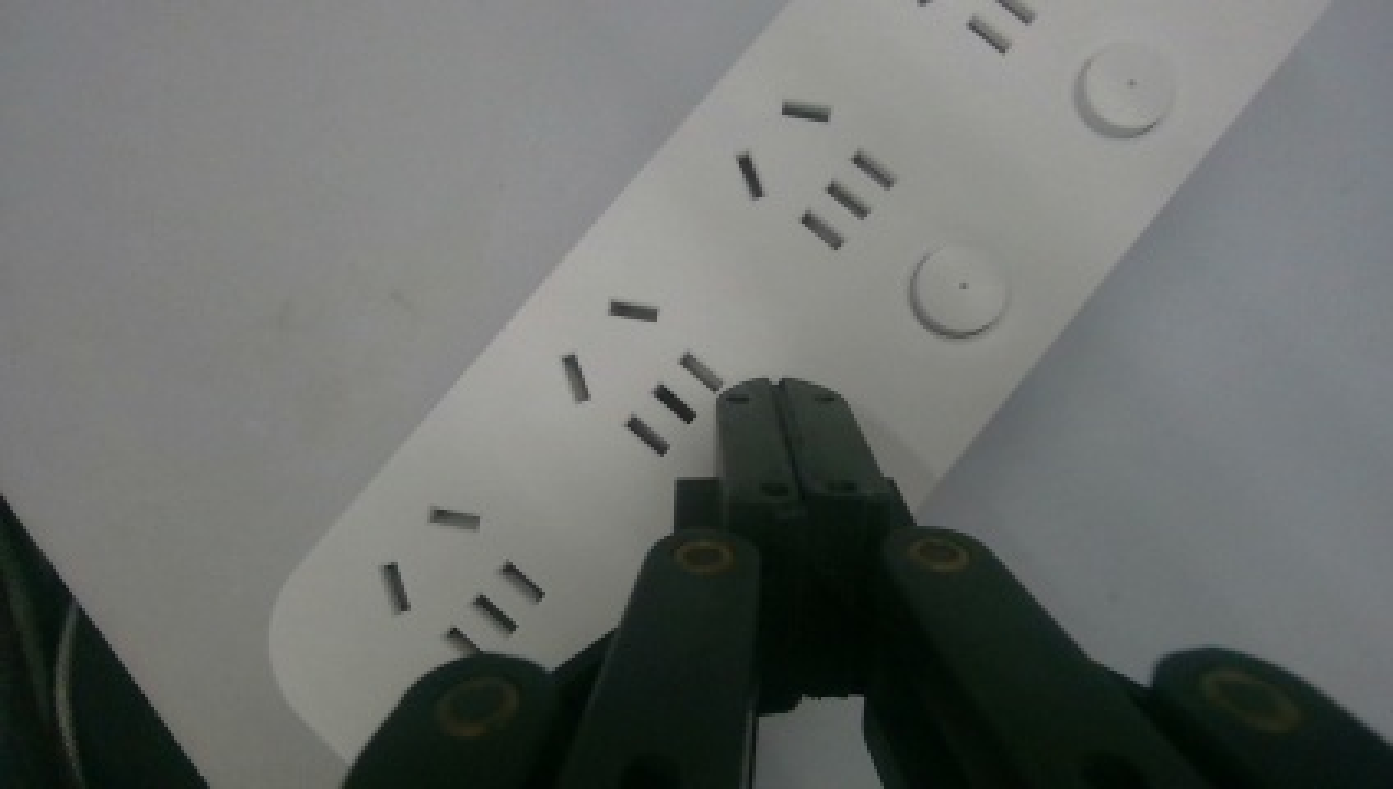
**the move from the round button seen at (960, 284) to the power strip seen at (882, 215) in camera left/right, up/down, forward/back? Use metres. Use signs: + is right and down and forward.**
-0.012, -0.011, 0.002

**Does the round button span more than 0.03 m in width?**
No.

